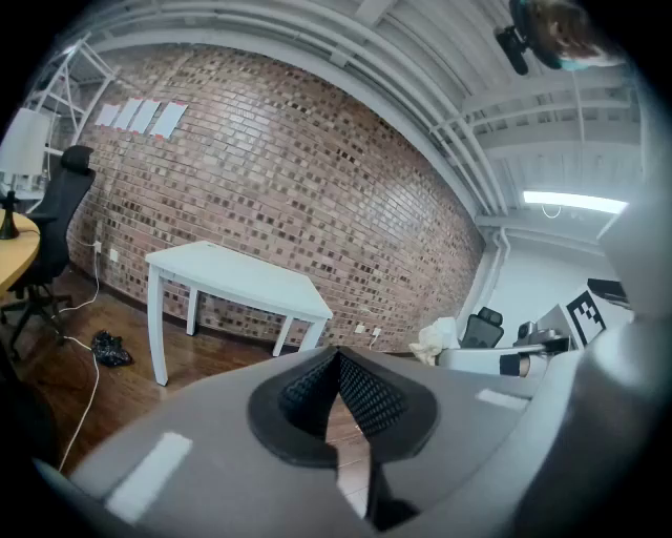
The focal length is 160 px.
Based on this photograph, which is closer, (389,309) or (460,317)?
(389,309)

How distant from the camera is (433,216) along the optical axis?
1.634 meters

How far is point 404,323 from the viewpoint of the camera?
6.026 feet

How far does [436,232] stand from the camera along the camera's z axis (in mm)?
1708

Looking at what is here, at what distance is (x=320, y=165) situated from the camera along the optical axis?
3.547 ft

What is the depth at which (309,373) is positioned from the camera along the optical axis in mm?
69

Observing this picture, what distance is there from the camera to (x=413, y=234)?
5.133ft

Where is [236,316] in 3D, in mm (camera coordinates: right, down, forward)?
(-772, 391, 1104)

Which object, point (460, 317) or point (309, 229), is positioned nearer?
point (309, 229)

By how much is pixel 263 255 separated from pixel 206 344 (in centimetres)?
82.9

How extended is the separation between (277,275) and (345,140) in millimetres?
1197

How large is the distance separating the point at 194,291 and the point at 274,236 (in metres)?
0.695

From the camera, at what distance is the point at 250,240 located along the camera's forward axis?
1027 mm

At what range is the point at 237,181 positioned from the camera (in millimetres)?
903

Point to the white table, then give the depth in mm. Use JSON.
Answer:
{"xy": [236, 278], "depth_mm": 610}

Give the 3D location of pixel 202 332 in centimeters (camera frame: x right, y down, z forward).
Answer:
(-106.8, 52.7, 100.1)

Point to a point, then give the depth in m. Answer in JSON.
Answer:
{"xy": [337, 361], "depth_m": 0.097}

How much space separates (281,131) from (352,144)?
22.52 inches

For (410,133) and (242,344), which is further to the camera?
(410,133)
